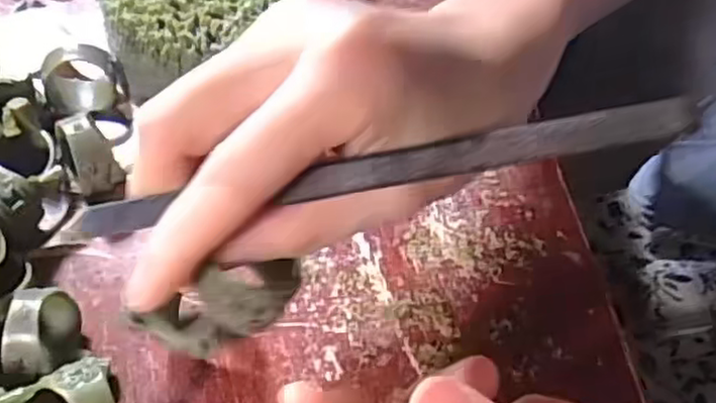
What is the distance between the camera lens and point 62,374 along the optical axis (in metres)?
0.20

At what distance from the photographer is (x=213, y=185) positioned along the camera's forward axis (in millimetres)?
163

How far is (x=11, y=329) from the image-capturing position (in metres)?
0.21

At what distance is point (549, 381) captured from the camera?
231mm

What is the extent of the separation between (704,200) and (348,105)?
268 mm

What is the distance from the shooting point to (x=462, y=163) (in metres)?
0.18

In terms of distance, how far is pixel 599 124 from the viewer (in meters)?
0.18

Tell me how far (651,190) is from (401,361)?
0.20m

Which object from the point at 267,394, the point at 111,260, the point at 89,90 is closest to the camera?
the point at 267,394

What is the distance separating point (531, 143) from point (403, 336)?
8.8cm

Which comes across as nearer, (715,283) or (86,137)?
(86,137)

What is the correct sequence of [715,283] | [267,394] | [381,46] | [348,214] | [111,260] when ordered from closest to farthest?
[381,46]
[348,214]
[267,394]
[111,260]
[715,283]

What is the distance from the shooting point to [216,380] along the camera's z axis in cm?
22.8

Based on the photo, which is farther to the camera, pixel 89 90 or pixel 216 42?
pixel 89 90

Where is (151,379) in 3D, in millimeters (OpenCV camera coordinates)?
(-66, 57, 228)

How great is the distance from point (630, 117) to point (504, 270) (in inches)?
3.42

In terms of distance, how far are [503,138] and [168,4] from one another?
5.59 inches

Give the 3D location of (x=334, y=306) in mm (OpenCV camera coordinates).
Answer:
(-8, 36, 243)

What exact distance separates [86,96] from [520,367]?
0.20 metres

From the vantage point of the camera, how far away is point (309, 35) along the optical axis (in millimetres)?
166

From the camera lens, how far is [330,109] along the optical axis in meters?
0.16

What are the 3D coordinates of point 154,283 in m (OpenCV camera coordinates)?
(-0.050, 0.020, 0.173)

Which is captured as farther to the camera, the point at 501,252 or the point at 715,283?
the point at 715,283
